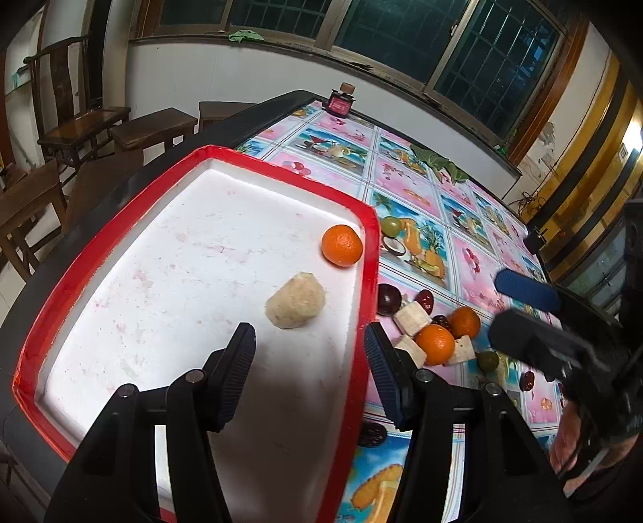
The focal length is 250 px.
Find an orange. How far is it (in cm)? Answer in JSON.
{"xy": [342, 248], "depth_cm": 20.3}
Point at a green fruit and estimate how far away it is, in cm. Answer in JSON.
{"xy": [392, 225], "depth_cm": 27.4}
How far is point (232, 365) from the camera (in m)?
0.08
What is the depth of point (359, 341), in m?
0.17
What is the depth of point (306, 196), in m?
0.26
